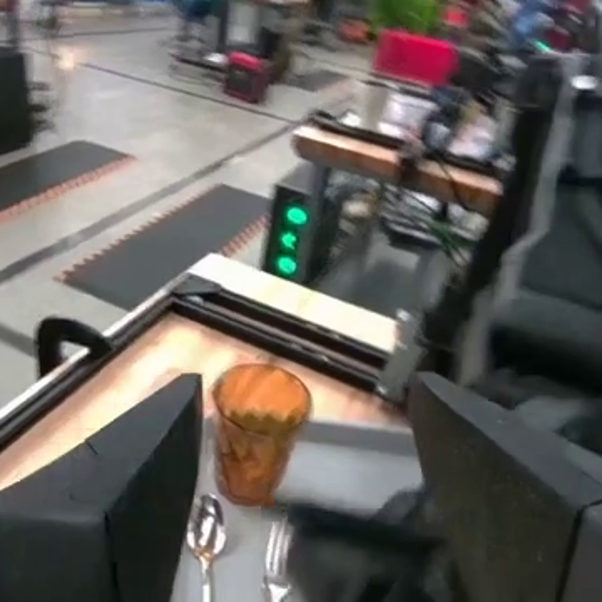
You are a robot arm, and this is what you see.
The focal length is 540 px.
How far ahead of the fingertips is the fork at column 273, row 571, measured along the gripper's pointing direction?

27.0 centimeters

Along the gripper's forward direction, how far do the fingertips have left to the spoon at column 206, row 537?

28.8 centimeters

how much do we shift the wrist sideways to center the fingers on the spoon at column 206, row 537

6.4 centimeters left

